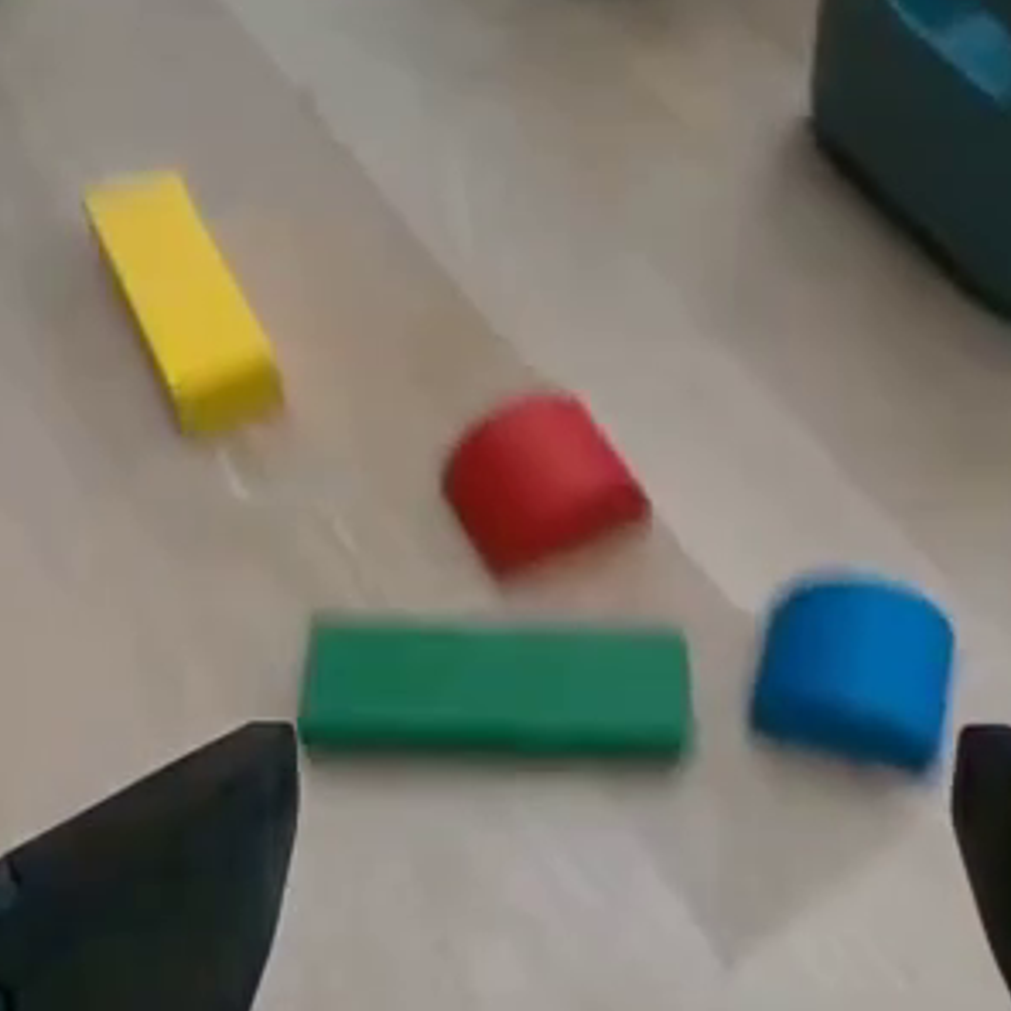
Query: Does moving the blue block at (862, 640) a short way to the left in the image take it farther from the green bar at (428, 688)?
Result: no
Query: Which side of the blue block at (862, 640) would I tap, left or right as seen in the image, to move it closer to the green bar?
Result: right
